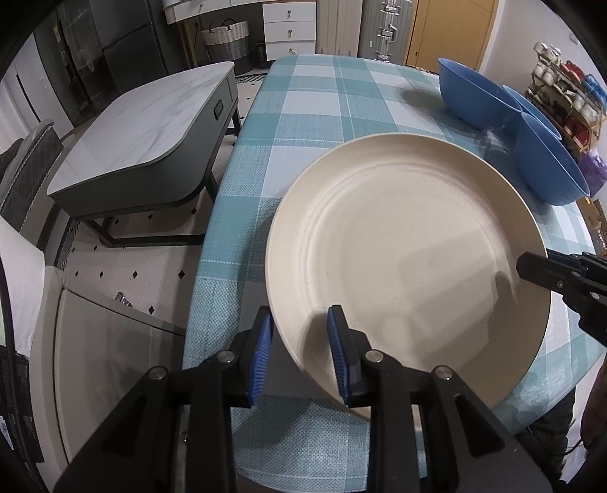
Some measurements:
Depth estimate for pixel (429, 229), please. No need to be exact. Reply in plain English.
The camera sees pixel (429, 229) at a depth of 14cm.
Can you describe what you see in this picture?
A black gripper is at a table with a teal and white checked cloth, a large cream plate and some blue bowls, with a marble-topped table to the left and a shoe rack in the background.
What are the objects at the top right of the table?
They are blue bowls.
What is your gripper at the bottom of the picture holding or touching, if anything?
It has the near rim of the cream plate between its open fingers, but does not appear to be gripping it firmly.
